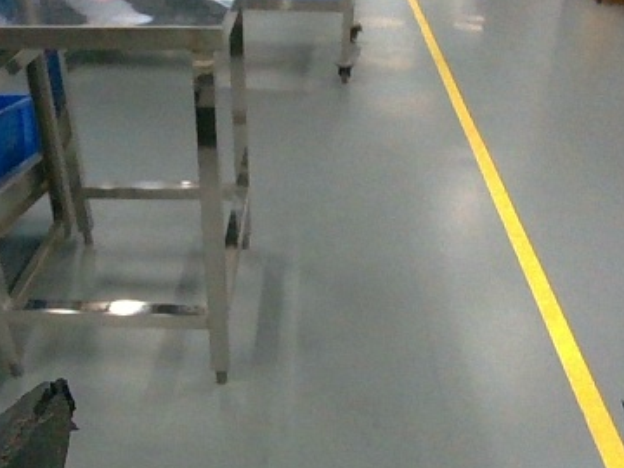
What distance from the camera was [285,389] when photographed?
1.54 metres

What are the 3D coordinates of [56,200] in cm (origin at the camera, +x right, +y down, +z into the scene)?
(-73.5, -9.6, 197.3)

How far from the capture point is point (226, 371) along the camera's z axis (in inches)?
60.54

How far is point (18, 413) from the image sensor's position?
8.7 centimetres

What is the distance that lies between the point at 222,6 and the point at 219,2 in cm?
3.6

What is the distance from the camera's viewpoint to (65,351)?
5.335ft

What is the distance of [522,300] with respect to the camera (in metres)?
1.87

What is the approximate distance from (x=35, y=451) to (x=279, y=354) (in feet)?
5.17

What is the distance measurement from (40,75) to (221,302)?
0.81 m

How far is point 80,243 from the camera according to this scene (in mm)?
2059

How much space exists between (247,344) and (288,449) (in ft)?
1.14

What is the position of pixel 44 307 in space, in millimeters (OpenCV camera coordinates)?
(-569, 157, 1455)

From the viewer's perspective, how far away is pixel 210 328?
1461mm

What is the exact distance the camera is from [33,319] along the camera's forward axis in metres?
1.44

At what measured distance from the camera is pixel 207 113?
1193 mm

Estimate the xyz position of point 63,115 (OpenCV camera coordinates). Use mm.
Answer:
(-661, -315, 1828)
